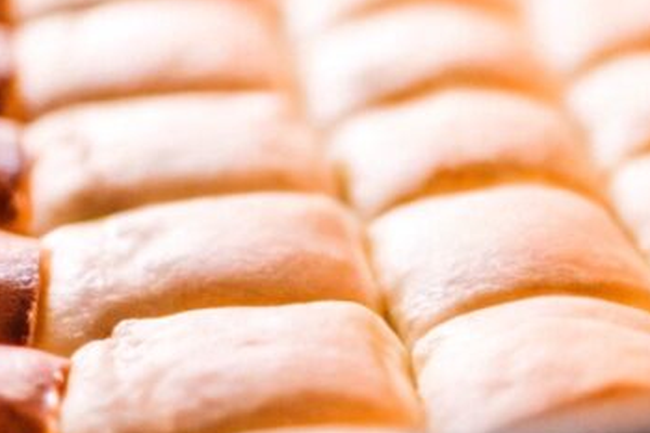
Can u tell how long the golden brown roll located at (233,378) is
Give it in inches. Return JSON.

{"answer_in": 1.9}

